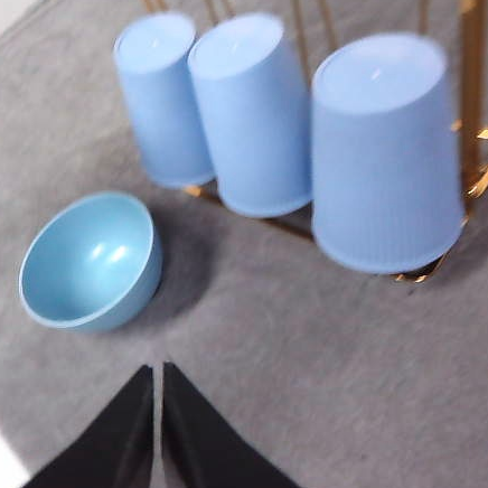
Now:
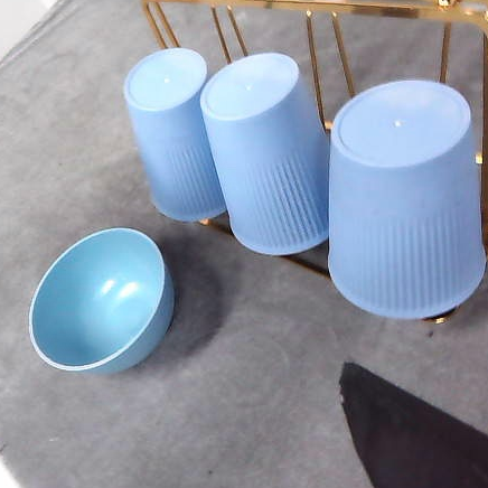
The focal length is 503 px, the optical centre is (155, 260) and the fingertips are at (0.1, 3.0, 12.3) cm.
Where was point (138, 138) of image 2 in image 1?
[128, 103]
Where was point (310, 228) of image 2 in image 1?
[294, 190]
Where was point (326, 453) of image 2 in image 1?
[306, 405]
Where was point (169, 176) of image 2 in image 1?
[159, 140]
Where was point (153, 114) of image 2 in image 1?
[143, 77]
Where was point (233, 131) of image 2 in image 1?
[220, 89]
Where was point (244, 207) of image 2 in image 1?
[231, 168]
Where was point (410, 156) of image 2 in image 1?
[387, 102]
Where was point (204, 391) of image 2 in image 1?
[190, 349]
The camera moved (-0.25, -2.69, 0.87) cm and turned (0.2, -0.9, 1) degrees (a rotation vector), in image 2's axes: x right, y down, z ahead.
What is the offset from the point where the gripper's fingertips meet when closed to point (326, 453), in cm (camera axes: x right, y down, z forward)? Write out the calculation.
In image 1: (306, 405)
Lens distortion: small
Corrected for the turn = (306, 405) rotated by (-0.2, 0.9, -1) degrees = (317, 405)
Parallax in y = 405 - 453 = -48 px
Pixels from centre = 405 - 260 = 145 px
Depth = (focal length * move down - pixels from centre * move ahead) / parallax = (503 * (-2.69) - 145 * 0.87) / (-48) = (-1353.07 - 126.15) / (-48) = -1479.22 / (-48) = 30.8 cm
Right of the camera = (x - centre x) * depth / focal length = (326 - 155) * 30.8 / 503 = 10.5 cm
Down from the camera = (y - centre y) * depth / focal length = (453 - 260) * 30.8 / 503 = 11.8 cm
Offset = (right, down, depth) - fingertips = (10.5, 11.8, 30.8) - (0.1, 3.0, 12.3) = (10.4, 8.8, 18.5) cm
Between the fingers? no
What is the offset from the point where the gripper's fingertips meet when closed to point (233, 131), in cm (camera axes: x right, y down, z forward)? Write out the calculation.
In image 1: (220, 89)
Lens distortion: small
Corrected for the turn = (220, 89) rotated by (-0.2, 0.9, -1) degrees = (225, 89)
Parallax in y = 89 - 131 = -42 px
Pixels from centre = 89 - 260 = -171 px
Depth = (focal length * move down - pixels from centre * move ahead) / parallax = (503 * (-2.69) - (-171) * 0.87) / (-42) = (-1353.07 - (-148.77)) / (-42) = -1204.3 / (-42) = 28.7 cm
Right of the camera = (x - centre x) * depth / focal length = (233 - 155) * 28.7 / 503 = 4.5 cm
Down from the camera = (y - centre y) * depth / focal length = (131 - 260) * 28.7 / 503 = -7.4 cm
Offset = (right, down, depth) - fingertips = (4.5, -7.4, 28.7) - (0.1, 3.0, 12.3) = (4.4, -10.4, 16.4) cm
Between the fingers? no
